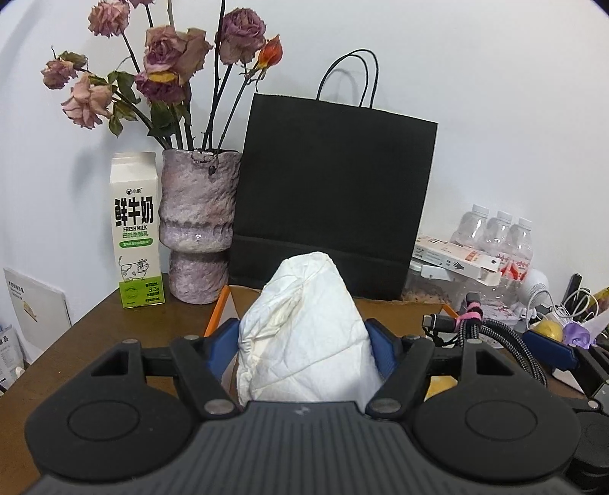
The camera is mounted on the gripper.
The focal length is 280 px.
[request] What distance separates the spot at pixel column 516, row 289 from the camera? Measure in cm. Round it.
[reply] 45 cm
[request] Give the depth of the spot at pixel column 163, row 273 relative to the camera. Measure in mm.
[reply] 461 mm
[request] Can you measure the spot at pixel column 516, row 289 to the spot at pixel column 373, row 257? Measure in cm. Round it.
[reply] 35 cm
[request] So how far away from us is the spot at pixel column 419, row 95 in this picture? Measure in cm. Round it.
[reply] 40 cm
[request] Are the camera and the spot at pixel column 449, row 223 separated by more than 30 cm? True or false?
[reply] true
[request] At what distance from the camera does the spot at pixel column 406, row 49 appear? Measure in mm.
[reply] 375 mm
